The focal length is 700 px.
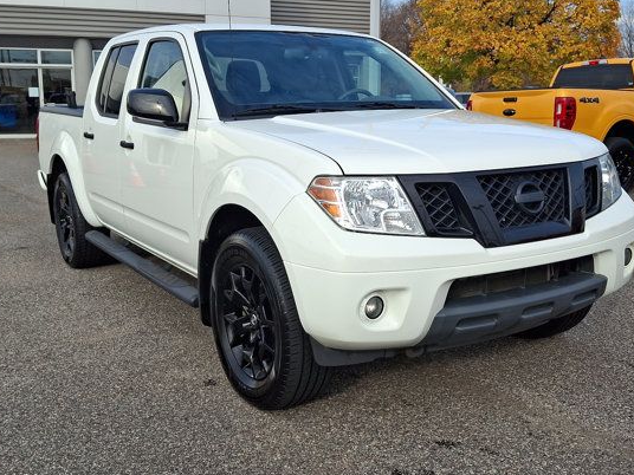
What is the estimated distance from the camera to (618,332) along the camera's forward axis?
425 cm

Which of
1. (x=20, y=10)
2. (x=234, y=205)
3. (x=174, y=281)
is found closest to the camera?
(x=234, y=205)

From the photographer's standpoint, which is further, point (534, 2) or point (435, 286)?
point (534, 2)

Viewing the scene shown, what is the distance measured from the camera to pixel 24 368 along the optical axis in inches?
151

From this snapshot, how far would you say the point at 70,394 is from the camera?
3.49 m

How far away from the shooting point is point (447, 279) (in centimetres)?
269

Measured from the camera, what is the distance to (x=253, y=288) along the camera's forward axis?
3.15 metres

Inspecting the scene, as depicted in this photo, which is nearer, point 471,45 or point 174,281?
point 174,281

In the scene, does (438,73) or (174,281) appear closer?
(174,281)

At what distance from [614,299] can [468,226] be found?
2.61m

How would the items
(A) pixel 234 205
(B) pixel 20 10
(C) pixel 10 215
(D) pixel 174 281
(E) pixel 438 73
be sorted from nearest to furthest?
(A) pixel 234 205 < (D) pixel 174 281 < (C) pixel 10 215 < (B) pixel 20 10 < (E) pixel 438 73

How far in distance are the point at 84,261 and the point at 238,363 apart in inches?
116

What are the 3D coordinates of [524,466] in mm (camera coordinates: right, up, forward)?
(812, -895, 2769)

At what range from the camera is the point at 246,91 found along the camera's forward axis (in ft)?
12.4

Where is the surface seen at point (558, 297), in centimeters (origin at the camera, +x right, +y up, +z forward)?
(102, -25, 297)

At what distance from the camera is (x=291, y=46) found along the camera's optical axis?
4.18 m

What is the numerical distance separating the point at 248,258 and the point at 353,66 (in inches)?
69.8

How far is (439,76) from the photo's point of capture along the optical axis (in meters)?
26.7

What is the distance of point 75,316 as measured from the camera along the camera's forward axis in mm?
4733

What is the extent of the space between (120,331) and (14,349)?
0.61 metres

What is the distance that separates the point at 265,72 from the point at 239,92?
26 cm

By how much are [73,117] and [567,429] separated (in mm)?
4231

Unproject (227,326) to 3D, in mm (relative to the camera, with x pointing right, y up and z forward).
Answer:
(-428, -428, 3389)
